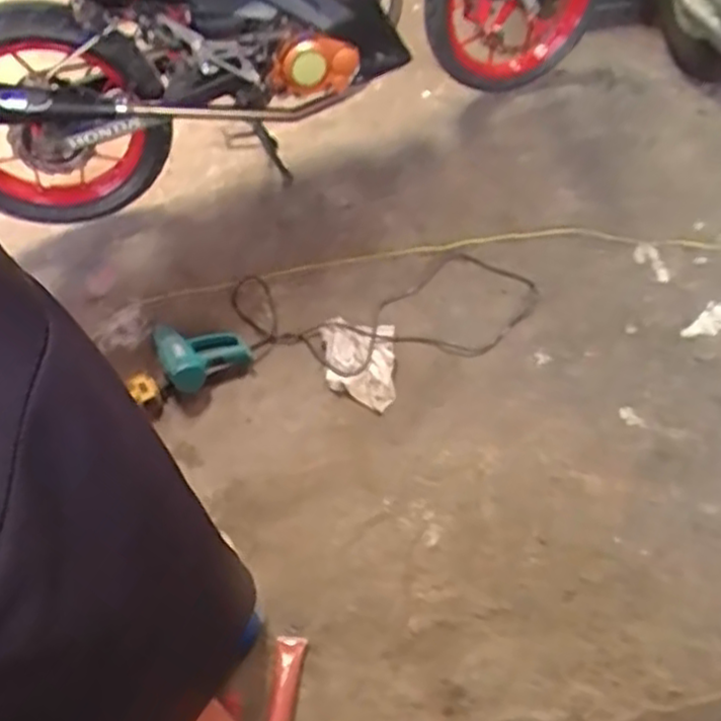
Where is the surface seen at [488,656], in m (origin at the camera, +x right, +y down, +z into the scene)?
(0.211, 0.488, 1.228)

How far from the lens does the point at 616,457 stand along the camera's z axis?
1.431 m

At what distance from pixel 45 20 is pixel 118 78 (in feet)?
0.640

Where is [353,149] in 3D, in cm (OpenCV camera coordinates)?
(-1.8, -57.8, 203.9)

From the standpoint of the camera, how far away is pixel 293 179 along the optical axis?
204.6 centimetres

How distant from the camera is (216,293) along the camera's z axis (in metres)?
1.797

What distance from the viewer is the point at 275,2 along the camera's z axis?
1787mm

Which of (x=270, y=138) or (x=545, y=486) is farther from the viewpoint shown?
(x=270, y=138)

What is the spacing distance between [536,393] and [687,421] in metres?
0.294

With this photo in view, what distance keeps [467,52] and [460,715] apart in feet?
5.377

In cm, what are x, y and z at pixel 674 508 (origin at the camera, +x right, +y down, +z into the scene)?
(56.6, 26.7, 134.1)

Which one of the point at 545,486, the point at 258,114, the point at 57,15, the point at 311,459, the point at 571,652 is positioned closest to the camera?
the point at 571,652

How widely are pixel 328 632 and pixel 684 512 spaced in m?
0.663

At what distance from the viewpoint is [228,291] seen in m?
1.787

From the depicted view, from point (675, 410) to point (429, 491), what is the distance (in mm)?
509

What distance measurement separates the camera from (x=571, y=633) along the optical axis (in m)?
1.228

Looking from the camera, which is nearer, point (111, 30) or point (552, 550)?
point (552, 550)

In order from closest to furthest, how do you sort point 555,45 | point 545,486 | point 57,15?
point 545,486
point 57,15
point 555,45

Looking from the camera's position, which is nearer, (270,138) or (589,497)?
(589,497)

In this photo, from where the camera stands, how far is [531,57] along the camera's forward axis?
2572mm

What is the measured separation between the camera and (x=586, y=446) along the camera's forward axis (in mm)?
1464

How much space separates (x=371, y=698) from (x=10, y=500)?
1135 mm

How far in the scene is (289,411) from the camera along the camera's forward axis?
156.9 cm
